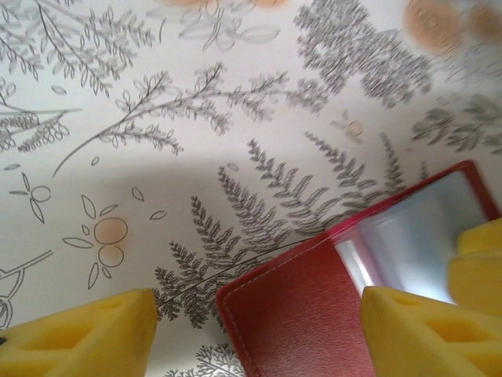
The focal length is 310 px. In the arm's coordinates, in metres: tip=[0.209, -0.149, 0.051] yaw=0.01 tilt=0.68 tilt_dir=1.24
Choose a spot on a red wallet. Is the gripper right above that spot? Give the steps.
Red wallet: pixel (290, 312)
Where the gripper would land: (236, 286)
Gap right in the image ≈ 0.024 m
Gap up in the image ≈ -0.012 m
Image right, in the arm's axes = (cos(yaw), sin(yaw)) = (cos(0.01), sin(0.01)) = (1.000, 0.010)
Image up, in the arm's axes = (-sin(yaw), cos(yaw)) = (-0.010, 1.000)
Move = gap right × image right + gap up × image up = 0.024 × (1.000, 0.010) + (-0.012) × (-0.010, 1.000) = (0.024, -0.012) m
Target = tip + move = (0.209, -0.149) + (0.024, -0.012) = (0.233, -0.161) m
Length of the move = √(0.024² + (-0.012)²) = 0.027 m
Lined up (within 0.02 m)? 0.027 ≥ 0.02, so no
